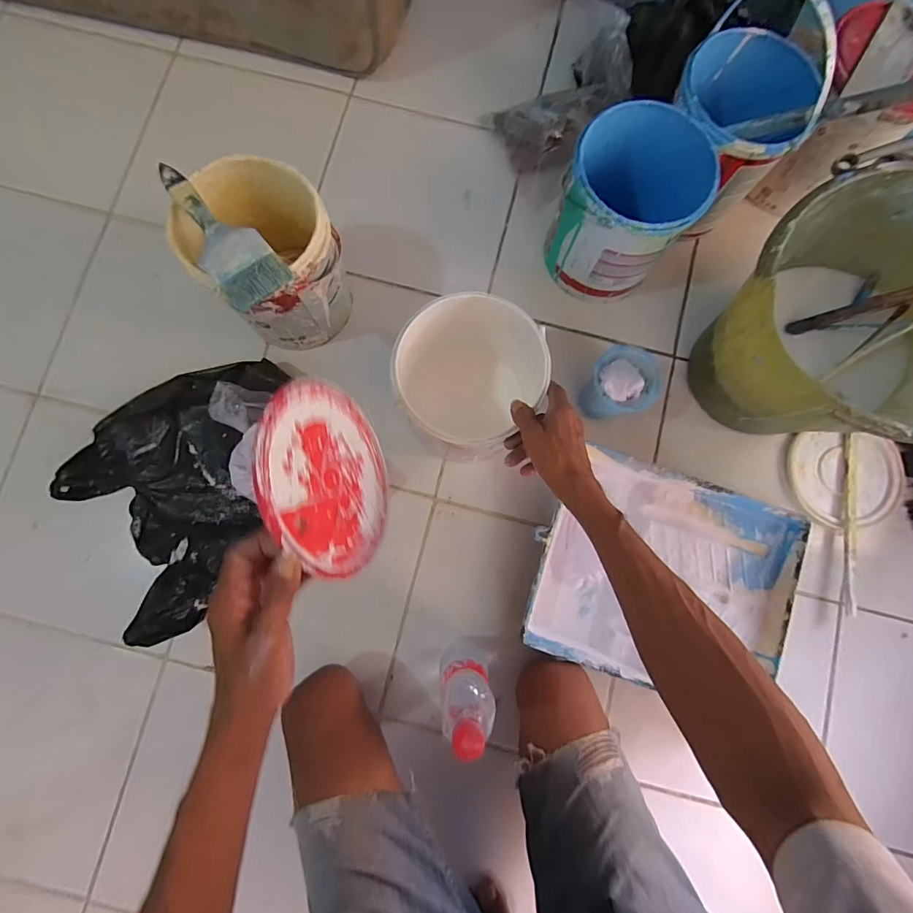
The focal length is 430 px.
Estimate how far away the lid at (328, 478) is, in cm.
39.5
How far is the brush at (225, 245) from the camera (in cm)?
48.8
